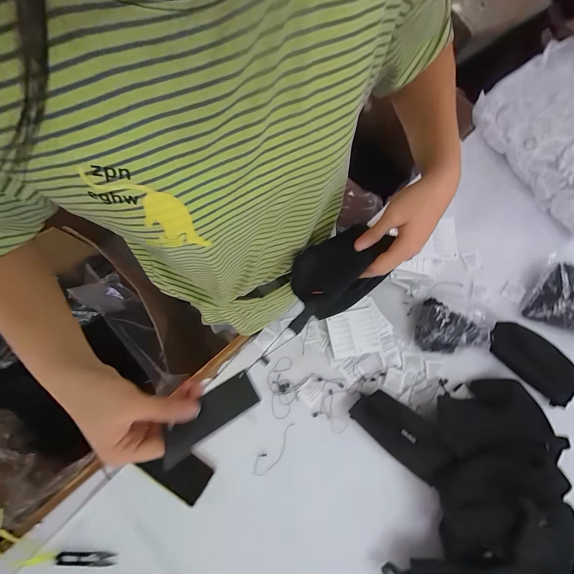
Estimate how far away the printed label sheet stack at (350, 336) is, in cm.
55.8
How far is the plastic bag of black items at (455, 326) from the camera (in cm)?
53.9
